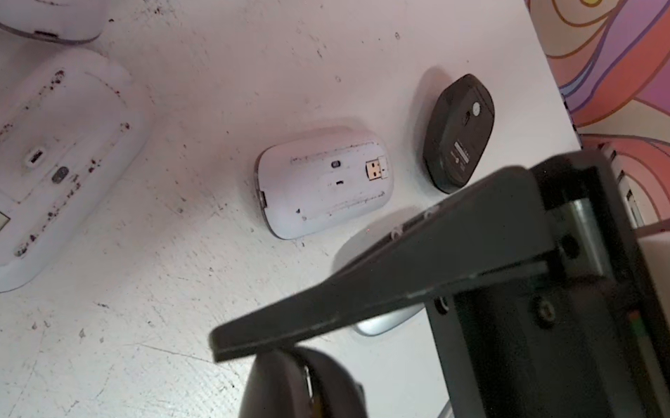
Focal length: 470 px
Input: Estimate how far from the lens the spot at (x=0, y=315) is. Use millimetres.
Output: Around 217 mm
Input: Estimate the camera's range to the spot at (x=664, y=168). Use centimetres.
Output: Around 57.5 cm
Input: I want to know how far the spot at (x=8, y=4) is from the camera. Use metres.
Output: Around 0.211 m
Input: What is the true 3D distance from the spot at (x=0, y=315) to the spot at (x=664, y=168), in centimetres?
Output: Around 67.2 cm
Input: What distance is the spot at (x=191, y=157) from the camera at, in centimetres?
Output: Around 27.6 cm
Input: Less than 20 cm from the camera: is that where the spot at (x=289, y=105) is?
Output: No
